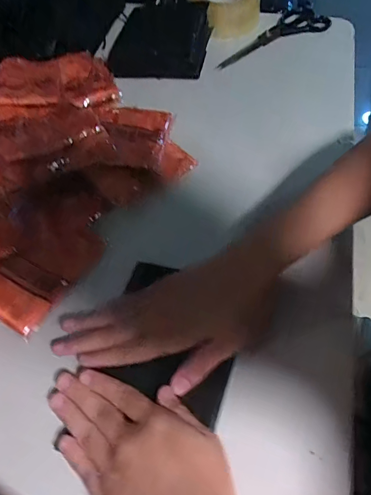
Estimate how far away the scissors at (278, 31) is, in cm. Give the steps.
Edges: (217, 65), (331, 23)
Real size across the line of sight ≈ 21.3 cm
Size in pixels = √((331 − 217)² + (65 − 23)²) = 121 px
Focal length ≈ 380 px
Distance = focal length × real size / size in pixels = 380 × 21.3 / 121 = 66.9 cm
